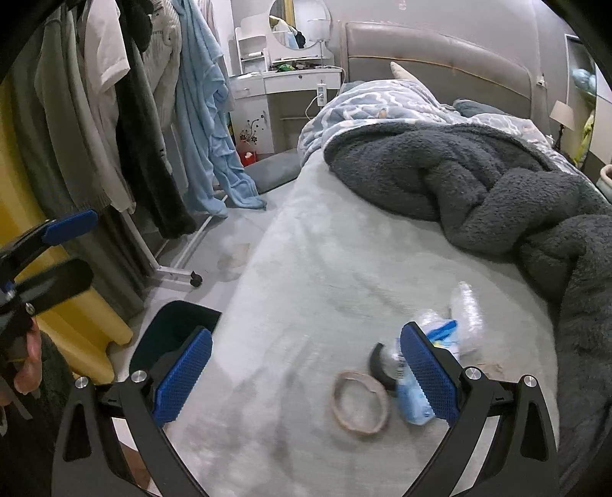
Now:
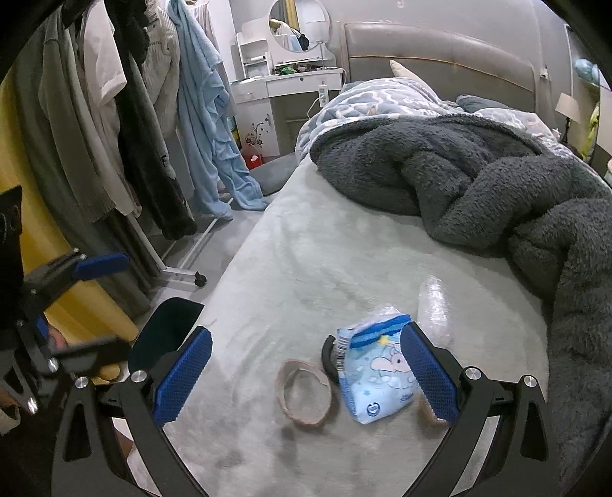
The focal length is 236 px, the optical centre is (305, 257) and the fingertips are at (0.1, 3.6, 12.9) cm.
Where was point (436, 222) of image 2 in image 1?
[457, 229]
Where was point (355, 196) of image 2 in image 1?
[377, 199]
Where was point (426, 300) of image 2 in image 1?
[461, 305]
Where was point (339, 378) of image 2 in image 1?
[398, 385]
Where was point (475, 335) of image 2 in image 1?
[495, 336]
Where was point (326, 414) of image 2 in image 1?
[383, 422]
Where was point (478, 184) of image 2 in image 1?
[497, 195]
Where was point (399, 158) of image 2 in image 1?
[426, 165]
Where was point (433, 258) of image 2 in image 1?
[455, 263]
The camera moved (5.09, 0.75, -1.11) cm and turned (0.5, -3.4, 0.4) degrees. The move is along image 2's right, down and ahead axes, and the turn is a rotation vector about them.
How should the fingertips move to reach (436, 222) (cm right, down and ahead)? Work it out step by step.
Same point in image 1: (457, 229)
Lens distortion: too large to triangulate
Depth by eye ≈ 26.9 cm
Right of the camera ≈ 17.1 cm
Down from the camera ≈ -4.5 cm
From the fingertips = (right, down, depth) - fingertips = (17.1, -4.5, 26.9) - (0.1, 3.6, 12.9) = (17.0, -8.1, 14.0) cm
Is that point where the fingertips would close? no
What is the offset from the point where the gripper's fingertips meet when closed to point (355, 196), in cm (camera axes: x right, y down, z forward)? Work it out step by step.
Same point in image 1: (377, 199)
Lens distortion: small
With the camera's turn undone = (377, 199) rotated by (-0.5, 3.4, -0.4) degrees = (392, 199)
Disparity in x = 392 - 355 = 37 px
Pixels from centre = 392 - 305 = 87 px
Depth = (focal length × move right - pixels from centre × move ahead) / disparity = (236 × 5.09 - 87 × (-1.11)) / 37 = (1201.24 - (-96.57)) / 37 = 1297.81 / 37 = 35.1 cm
Right of the camera ≈ 7.9 cm
Down from the camera ≈ -9.4 cm
From the fingertips = (right, down, depth) - fingertips = (7.9, -9.4, 35.1) - (0.1, 3.6, 12.9) = (7.8, -13.0, 22.2) cm
Is that point where the fingertips would close? no
